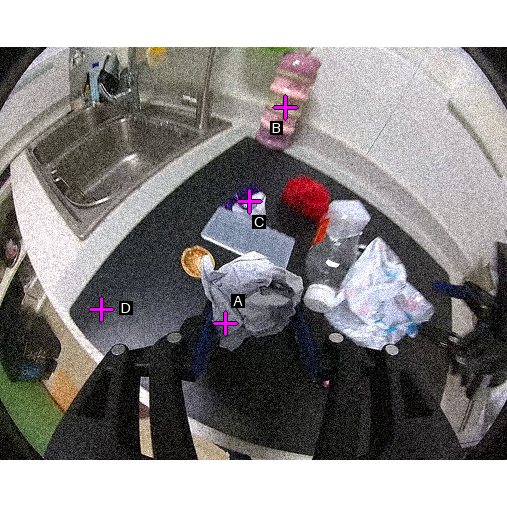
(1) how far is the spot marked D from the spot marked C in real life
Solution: roughly 21.8 cm
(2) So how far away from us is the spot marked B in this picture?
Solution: roughly 28.7 cm
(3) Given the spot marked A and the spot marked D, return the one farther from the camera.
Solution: the spot marked D
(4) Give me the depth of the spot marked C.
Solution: roughly 23.2 cm
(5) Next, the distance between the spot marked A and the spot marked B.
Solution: roughly 36.7 cm
